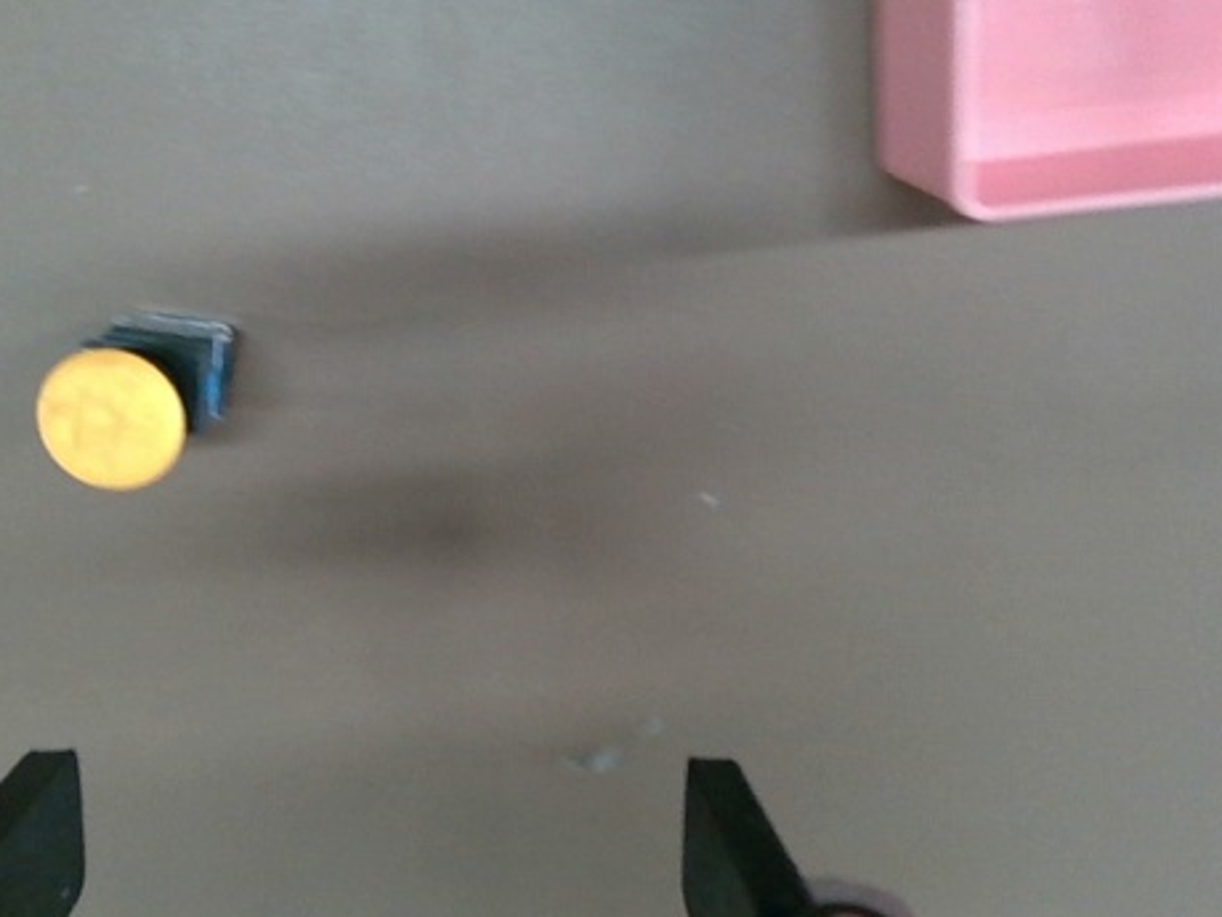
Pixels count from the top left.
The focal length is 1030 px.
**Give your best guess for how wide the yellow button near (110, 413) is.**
1.5 in

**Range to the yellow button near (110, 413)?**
10.8 in

